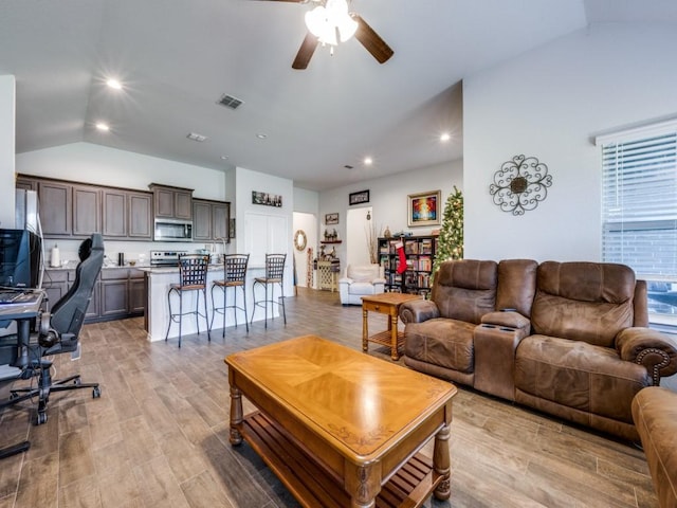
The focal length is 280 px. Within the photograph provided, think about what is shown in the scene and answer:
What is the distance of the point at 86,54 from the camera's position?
101 inches

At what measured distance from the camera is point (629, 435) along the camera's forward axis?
5.45 ft

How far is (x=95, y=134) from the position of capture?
4.52 m

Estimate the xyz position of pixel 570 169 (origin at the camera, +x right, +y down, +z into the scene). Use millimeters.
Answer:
(2239, -811, 2670)

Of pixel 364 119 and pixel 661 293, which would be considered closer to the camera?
pixel 661 293

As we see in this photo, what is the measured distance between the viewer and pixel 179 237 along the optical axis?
18.4 ft

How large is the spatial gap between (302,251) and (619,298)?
314 inches

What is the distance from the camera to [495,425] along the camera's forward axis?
1.90m

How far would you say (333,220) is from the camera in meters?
8.31

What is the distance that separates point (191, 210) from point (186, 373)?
403 cm

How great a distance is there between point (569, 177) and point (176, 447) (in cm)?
388

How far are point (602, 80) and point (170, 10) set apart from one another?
3.76 m

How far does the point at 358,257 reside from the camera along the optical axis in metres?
7.77

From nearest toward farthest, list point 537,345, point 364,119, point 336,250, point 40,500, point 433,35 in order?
point 40,500, point 537,345, point 433,35, point 364,119, point 336,250

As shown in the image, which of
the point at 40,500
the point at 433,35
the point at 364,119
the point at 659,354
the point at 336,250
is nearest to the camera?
the point at 40,500

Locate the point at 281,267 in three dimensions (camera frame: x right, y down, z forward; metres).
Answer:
(-0.92, 0.22, 4.52)

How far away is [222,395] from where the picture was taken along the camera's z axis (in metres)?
2.29

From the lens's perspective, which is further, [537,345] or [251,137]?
[251,137]

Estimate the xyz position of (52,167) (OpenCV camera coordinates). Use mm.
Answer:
(-4723, -1423, 4570)

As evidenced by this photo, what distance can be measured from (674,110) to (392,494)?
348 cm

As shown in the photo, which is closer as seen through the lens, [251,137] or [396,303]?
[396,303]

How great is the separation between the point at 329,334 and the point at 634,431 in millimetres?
2956

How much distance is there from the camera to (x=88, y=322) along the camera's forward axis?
14.4ft
